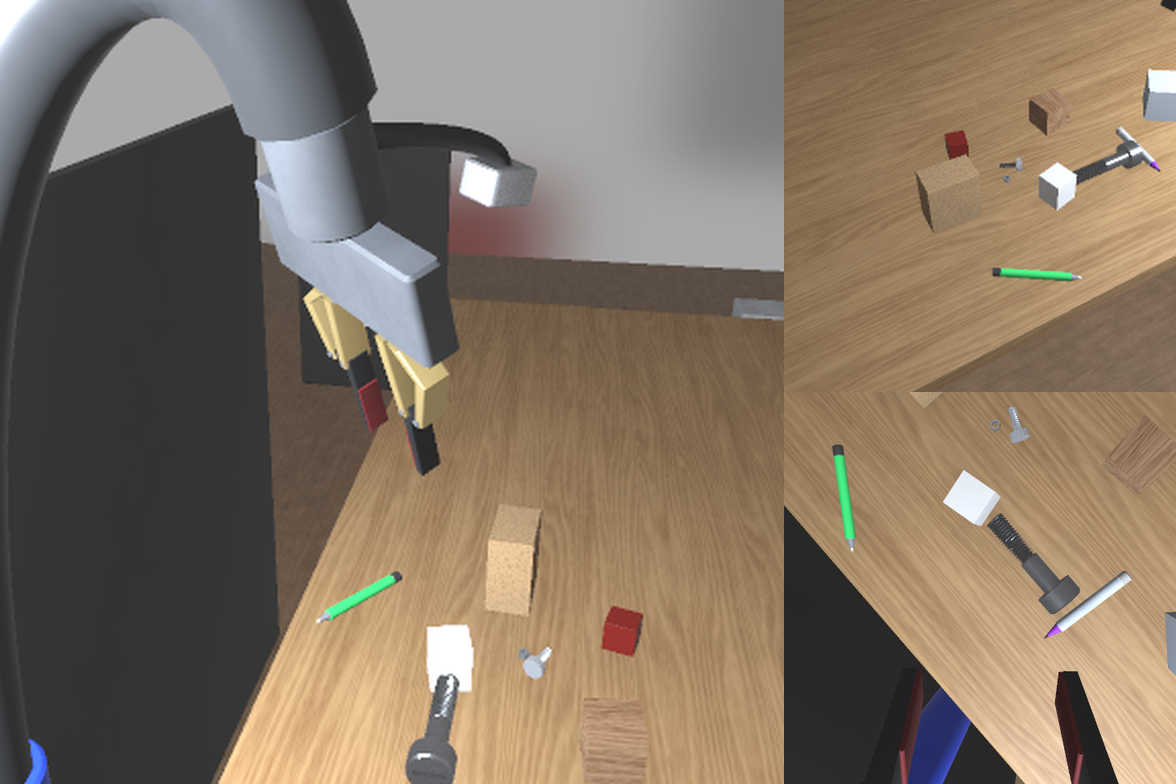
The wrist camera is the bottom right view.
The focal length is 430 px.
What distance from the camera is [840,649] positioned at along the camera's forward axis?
1.052m

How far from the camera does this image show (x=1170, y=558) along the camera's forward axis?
1.373 feet

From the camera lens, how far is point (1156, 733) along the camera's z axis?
43.6 centimetres

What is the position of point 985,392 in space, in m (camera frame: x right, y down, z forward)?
(0.006, -0.195, 0.433)

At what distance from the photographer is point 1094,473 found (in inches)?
16.64

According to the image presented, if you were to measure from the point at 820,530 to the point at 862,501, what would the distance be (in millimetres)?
58

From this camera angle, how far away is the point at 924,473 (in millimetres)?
450

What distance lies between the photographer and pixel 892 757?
0.412ft

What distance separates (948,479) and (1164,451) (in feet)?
0.673

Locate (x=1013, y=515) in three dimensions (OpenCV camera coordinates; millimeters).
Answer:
(34, -73, 439)

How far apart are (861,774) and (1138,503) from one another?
2.267 ft

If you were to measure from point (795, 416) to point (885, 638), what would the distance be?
890mm

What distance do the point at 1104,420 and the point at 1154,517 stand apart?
0.106m

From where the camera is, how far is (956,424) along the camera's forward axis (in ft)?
1.444

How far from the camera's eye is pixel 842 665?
1014 mm

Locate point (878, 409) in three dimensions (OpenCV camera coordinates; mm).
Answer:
(-104, -185, 452)

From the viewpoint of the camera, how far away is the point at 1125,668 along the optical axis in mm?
435
